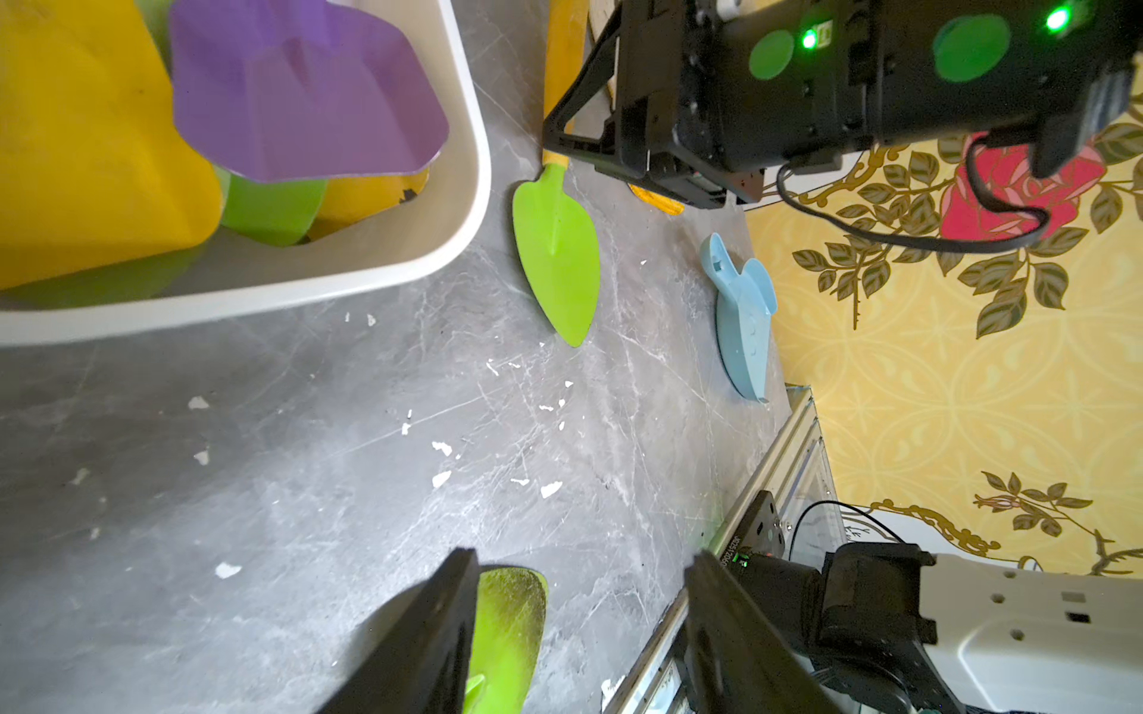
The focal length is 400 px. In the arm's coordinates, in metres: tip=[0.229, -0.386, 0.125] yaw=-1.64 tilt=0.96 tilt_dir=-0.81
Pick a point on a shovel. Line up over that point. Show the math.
Shovel: pixel (557, 244)
Going straight down, the gripper lands at: (392, 502)
Gap right in the picture: about 0.094 m
Gap up in the picture: about 0.142 m
Picture right, in the arm's axes = (cos(yaw), sin(yaw)) = (cos(-1.64), sin(-1.64)) = (-0.069, -0.998)
Picture up, in the arm's axes = (-sin(yaw), cos(yaw)) = (0.998, -0.069)
Move = gap right * picture right + gap up * picture up = 0.094 * (-0.069, -0.998) + 0.142 * (0.998, -0.069) = (0.135, -0.104) m
Goal = tip + move = (0.229, -0.386) + (0.135, -0.104) = (0.364, -0.490) m
Distance to move = sqrt(0.135^2 + (-0.104)^2) = 0.170 m
Lined up already (within 0.02 m)? 0.170 >= 0.02, so no
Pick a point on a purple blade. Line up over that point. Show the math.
Purple blade: pixel (303, 90)
Going straight down, the gripper lands at: (392, 502)
Gap right in the picture: about -0.055 m
Gap up in the picture: about 0.136 m
Picture right, in the arm's axes = (cos(yaw), sin(yaw)) = (cos(-1.64), sin(-1.64)) = (-0.069, -0.998)
Picture up, in the arm's axes = (-sin(yaw), cos(yaw)) = (0.998, -0.069)
Move = gap right * picture right + gap up * picture up = -0.055 * (-0.069, -0.998) + 0.136 * (0.998, -0.069) = (0.140, 0.046) m
Goal = tip + move = (0.229, -0.386) + (0.140, 0.046) = (0.369, -0.340) m
Distance to move = sqrt(0.140^2 + 0.046^2) = 0.147 m
Lined up already (within 0.02 m)? 0.147 >= 0.02, so no
